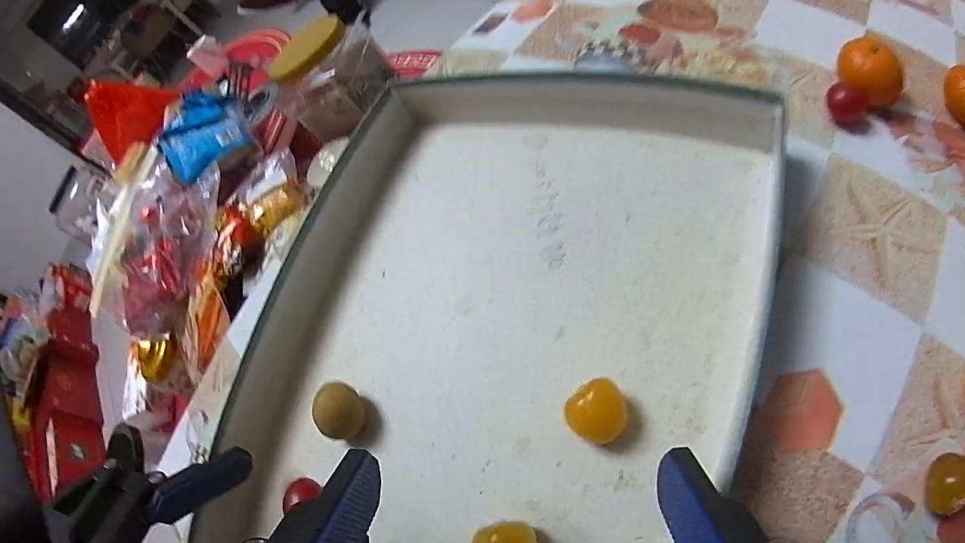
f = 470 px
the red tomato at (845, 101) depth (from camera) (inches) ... 6
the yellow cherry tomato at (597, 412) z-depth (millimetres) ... 149
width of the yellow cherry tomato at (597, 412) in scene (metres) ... 0.02
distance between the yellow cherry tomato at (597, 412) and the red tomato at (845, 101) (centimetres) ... 18
